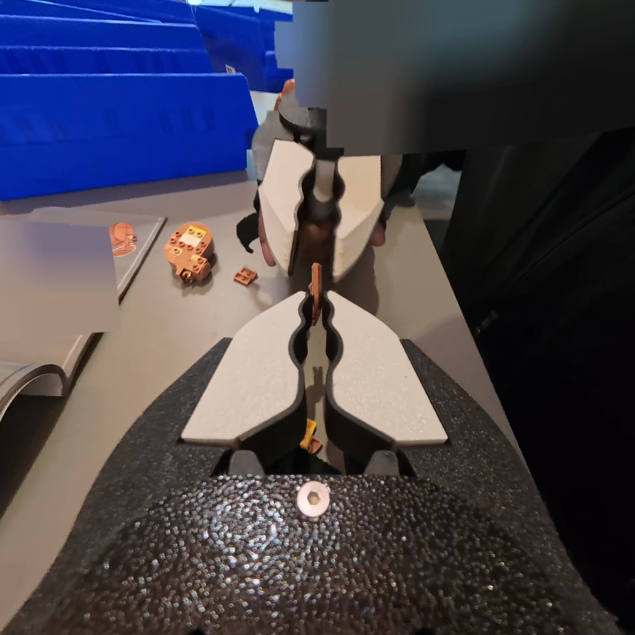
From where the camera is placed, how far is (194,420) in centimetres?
6.7

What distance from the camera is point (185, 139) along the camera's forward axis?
303 millimetres

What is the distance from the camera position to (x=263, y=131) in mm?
172

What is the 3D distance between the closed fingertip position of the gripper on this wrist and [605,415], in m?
0.198

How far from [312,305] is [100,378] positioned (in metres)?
0.165

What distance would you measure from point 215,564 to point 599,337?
23.0cm

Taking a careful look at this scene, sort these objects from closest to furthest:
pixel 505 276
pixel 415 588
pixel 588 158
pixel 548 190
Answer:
1. pixel 415 588
2. pixel 588 158
3. pixel 548 190
4. pixel 505 276

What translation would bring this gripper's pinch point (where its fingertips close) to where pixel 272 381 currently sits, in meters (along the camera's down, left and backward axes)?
(0.030, 0.013, 0.065)

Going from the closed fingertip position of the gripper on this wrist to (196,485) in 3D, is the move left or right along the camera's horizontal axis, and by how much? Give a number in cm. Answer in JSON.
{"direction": "left", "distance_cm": 2.2}

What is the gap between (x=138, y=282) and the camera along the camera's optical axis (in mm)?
236

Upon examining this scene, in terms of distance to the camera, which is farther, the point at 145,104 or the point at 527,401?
the point at 145,104

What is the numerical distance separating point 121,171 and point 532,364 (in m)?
0.449

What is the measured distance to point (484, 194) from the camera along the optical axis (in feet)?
0.846

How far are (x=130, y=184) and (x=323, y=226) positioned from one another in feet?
0.876

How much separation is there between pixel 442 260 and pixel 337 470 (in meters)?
0.263

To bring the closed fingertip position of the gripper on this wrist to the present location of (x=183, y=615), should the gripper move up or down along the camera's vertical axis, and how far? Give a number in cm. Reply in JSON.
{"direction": "down", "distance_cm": 5.2}

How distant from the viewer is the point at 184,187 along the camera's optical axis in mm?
325

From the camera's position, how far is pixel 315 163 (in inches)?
6.39

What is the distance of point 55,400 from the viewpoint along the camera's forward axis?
0.174 meters

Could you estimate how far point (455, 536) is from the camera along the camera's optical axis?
0.044 metres

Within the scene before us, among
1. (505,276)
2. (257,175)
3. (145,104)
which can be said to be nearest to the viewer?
(257,175)

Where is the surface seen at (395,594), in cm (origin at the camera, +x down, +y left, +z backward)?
(4.0, -1.1, -3.9)

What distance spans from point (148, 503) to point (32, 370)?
16.3 centimetres

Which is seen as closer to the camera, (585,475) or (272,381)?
(272,381)

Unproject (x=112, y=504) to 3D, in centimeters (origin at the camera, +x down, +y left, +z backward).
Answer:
(3.6, 3.9, -5.1)

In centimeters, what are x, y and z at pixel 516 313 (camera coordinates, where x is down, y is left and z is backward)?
(-0.3, -16.3, -21.8)

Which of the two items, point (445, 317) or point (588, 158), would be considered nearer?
point (588, 158)
